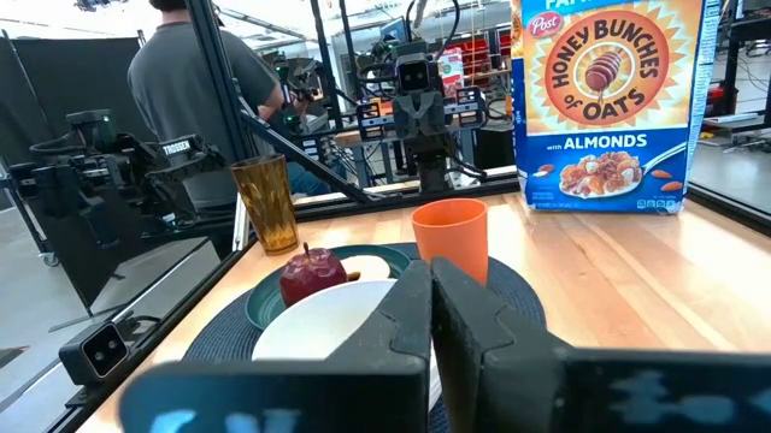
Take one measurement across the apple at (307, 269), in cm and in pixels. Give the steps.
Actual span ≈ 6.2 cm
Endpoints: (279, 282), (337, 257)
Span in the image = √((337 - 279)² + (282 - 257)²) = 63 px
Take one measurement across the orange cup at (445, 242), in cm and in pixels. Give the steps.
Actual span ≈ 6.7 cm
Endpoints: (417, 242), (487, 242)
Span in the image = 487 - 417 = 70 px
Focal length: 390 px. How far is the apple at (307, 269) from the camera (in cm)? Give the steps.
Distance from the camera = focal length × actual span / span in the image = 390 × 6.2 / 63 = 38.4 cm
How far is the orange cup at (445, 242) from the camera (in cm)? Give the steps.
Distance from the camera = focal length × actual span / span in the image = 390 × 6.7 / 70 = 37.3 cm
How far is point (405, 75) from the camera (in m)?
0.593
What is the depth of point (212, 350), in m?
0.426
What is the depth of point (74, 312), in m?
2.817
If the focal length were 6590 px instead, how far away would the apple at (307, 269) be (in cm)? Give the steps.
Distance from the camera = focal length × actual span / span in the image = 6590 × 6.2 / 63 = 648.5 cm
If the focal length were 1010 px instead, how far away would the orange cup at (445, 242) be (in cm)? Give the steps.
Distance from the camera = focal length × actual span / span in the image = 1010 × 6.7 / 70 = 96.7 cm
